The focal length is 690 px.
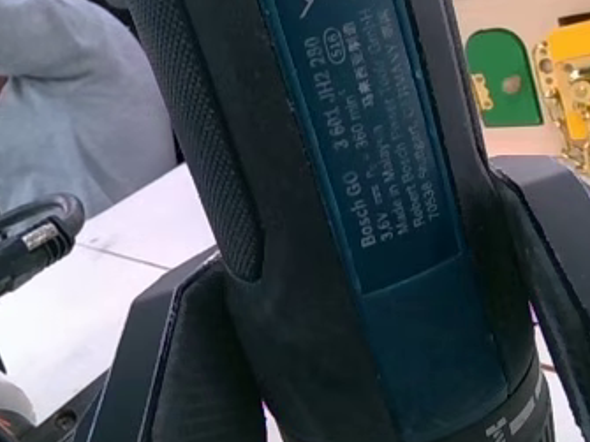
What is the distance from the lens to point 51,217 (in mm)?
174

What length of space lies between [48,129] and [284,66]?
38.18 inches

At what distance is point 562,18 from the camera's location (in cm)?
38.7

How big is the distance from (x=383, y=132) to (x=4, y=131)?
3.232 feet

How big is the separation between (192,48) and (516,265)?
0.04 m

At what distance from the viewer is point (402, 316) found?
2.91 inches

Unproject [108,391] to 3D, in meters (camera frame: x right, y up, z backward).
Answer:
(-0.018, -0.017, -0.069)

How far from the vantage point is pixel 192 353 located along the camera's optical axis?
0.07 metres

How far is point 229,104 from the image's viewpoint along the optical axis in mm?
67

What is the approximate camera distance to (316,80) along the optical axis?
0.214 feet

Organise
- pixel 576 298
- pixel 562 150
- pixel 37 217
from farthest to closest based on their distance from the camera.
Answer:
pixel 562 150 → pixel 37 217 → pixel 576 298

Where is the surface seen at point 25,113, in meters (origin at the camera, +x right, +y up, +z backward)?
(-0.374, 0.149, -0.960)

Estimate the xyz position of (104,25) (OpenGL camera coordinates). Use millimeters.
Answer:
(-275, 283, -994)

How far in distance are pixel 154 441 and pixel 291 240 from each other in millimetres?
23

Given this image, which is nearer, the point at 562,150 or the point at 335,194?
the point at 335,194

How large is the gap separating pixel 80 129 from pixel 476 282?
3.161ft

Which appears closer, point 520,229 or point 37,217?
point 520,229

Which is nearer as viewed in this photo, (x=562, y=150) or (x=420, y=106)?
(x=420, y=106)

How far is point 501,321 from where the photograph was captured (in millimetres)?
79

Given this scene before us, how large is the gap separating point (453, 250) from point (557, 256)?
0.01 m

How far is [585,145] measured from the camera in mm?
399

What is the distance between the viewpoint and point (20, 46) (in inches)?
36.73

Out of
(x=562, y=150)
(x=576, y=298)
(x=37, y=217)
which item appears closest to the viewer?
(x=576, y=298)
